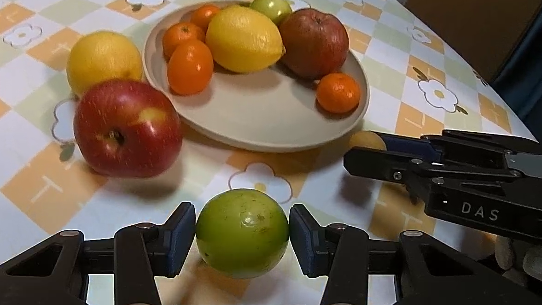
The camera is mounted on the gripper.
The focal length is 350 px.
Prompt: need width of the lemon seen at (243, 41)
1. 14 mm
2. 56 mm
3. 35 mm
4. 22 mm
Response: 2.

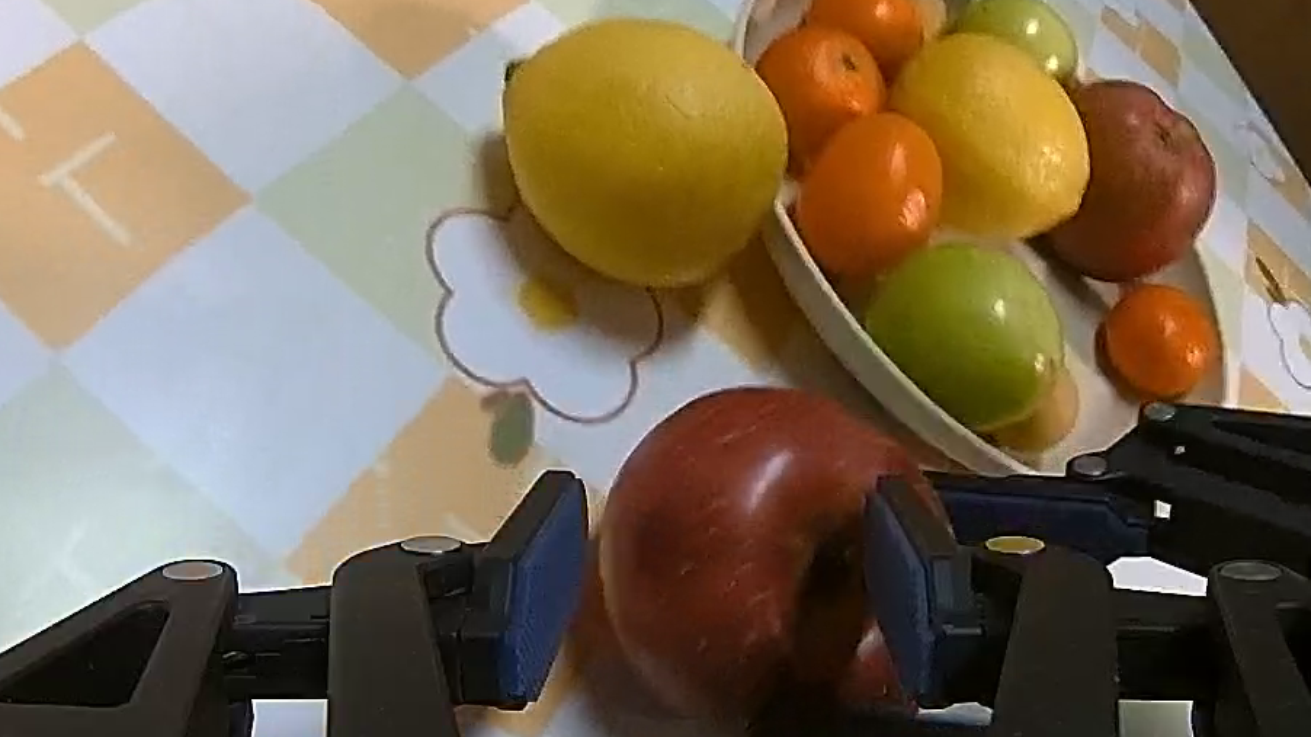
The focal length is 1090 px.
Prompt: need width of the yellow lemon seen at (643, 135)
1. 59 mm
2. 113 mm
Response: 1.

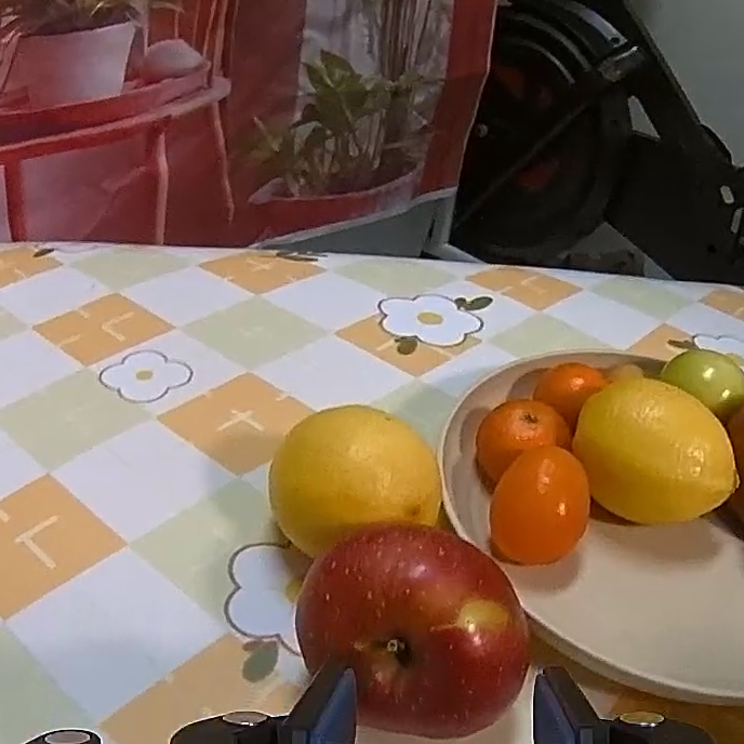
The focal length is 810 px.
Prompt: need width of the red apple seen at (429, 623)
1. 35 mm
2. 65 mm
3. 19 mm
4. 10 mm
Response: 2.

